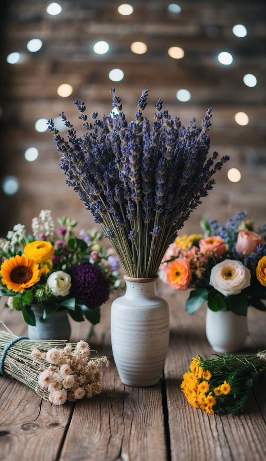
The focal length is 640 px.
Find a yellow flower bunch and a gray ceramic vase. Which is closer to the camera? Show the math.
Yellow flower bunch: at (202, 387), depth ≈ 104.7 cm
Gray ceramic vase: at (50, 325), depth ≈ 127.2 cm
Compare the depths: 104.7 < 127.2
Closer: yellow flower bunch
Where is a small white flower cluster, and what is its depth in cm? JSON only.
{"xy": [69, 372], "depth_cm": 106.4}
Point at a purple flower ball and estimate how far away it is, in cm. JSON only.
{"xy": [89, 284], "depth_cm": 126.7}
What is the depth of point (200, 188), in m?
1.107
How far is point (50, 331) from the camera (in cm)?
127.2
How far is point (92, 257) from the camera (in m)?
1.355
